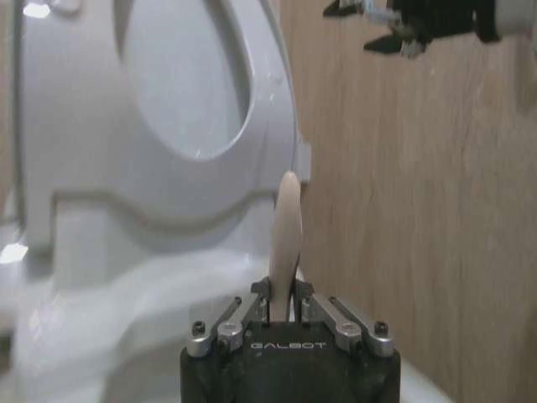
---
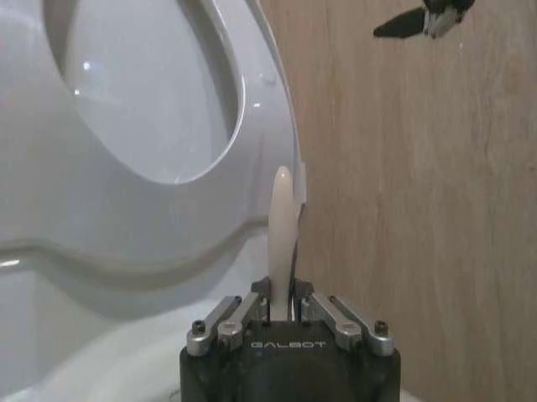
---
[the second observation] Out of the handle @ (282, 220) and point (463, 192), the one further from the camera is point (463, 192).
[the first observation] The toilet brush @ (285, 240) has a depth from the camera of 18.4 cm.
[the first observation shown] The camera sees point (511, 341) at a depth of 52.0 cm.
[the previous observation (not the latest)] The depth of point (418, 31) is 33.3 cm.
